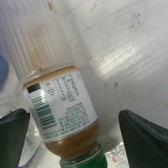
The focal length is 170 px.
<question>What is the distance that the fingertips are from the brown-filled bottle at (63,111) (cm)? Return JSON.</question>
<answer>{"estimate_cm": 2.8}</answer>
